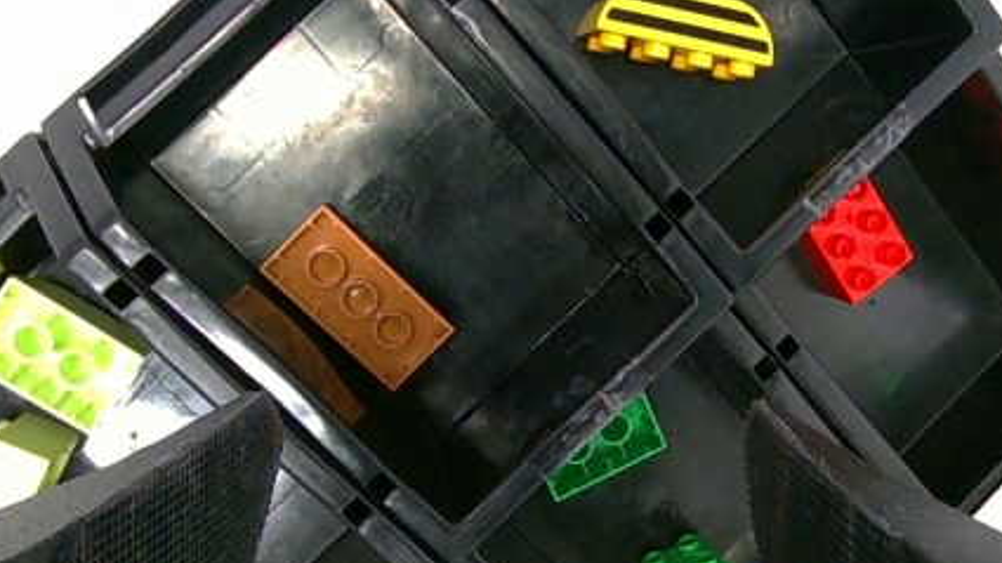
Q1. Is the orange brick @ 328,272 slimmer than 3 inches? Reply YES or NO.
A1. YES

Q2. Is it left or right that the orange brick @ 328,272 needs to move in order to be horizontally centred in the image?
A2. right

